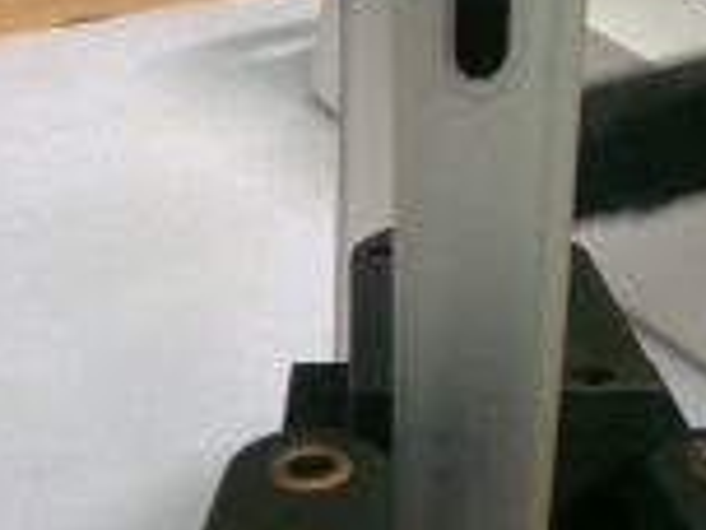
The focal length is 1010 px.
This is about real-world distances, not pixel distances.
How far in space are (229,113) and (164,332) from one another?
0.454 ft

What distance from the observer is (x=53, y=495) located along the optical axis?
26.0 cm

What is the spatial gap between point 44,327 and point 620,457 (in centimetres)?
25.2

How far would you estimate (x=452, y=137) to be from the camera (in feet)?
0.21

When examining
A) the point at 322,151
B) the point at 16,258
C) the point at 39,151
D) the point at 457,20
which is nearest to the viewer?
the point at 457,20

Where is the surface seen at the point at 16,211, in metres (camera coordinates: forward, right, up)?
(0.345, -0.115, 0.018)

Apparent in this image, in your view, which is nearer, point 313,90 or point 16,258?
point 16,258

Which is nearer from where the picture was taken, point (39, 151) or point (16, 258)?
point (16, 258)

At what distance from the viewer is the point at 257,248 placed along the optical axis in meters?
0.36

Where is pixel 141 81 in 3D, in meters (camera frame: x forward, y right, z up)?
(0.432, -0.090, 0.078)

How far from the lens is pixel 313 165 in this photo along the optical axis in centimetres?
40.9

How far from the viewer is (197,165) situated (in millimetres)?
392

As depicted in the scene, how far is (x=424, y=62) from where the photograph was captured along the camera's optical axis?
62 mm

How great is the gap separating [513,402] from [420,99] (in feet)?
0.07

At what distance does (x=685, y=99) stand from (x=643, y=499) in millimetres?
106

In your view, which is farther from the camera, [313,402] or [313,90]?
[313,90]

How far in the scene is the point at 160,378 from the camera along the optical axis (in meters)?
0.30

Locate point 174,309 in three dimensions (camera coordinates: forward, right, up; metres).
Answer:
(0.325, -0.057, -0.014)

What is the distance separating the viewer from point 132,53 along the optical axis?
44.6 centimetres

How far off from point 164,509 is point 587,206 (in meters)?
0.15

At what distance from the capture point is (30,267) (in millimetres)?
325

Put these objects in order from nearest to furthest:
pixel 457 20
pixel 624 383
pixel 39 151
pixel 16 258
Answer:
pixel 457 20
pixel 624 383
pixel 16 258
pixel 39 151

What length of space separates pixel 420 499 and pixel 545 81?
0.03 meters
